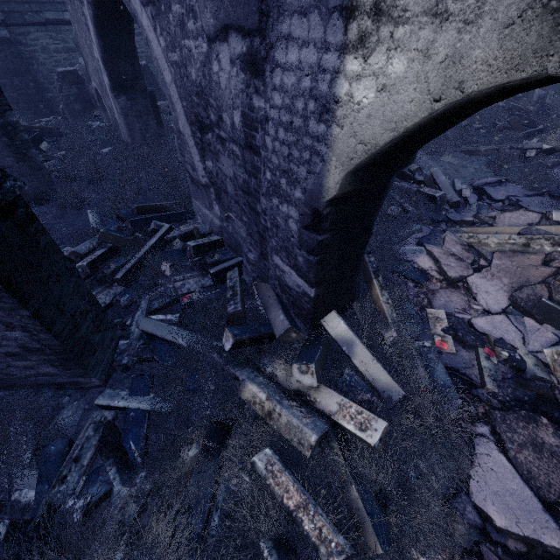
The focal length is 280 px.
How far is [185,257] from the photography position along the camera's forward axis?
4.46m

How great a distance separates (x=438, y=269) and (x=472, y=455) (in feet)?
8.63

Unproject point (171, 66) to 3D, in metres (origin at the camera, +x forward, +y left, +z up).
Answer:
(3.30, 1.27, 2.52)

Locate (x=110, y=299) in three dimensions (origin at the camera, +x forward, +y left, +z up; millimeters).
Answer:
(3996, 2416, -281)

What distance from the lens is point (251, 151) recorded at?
2730 mm

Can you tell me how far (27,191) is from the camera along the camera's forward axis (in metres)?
5.89

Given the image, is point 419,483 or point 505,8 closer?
point 505,8

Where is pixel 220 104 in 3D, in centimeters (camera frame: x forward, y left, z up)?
(285, 61, 179)

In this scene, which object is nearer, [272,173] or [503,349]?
[272,173]

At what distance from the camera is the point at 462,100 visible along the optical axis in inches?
47.6

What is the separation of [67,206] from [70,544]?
19.8 feet

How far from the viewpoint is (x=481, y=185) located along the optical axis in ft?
20.7

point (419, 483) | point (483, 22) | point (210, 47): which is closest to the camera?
point (483, 22)

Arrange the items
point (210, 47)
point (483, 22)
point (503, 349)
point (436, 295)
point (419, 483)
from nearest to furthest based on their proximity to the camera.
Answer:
point (483, 22) < point (419, 483) < point (210, 47) < point (503, 349) < point (436, 295)

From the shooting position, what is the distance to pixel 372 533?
76.5 inches

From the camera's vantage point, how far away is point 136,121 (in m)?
7.47

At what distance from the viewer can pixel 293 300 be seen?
330 cm

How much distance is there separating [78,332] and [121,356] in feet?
2.11

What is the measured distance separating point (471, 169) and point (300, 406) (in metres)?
7.90

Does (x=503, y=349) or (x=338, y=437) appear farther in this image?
(x=503, y=349)

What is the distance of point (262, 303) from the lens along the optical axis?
139 inches

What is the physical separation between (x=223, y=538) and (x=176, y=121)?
4.63 metres

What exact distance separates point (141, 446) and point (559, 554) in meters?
3.43
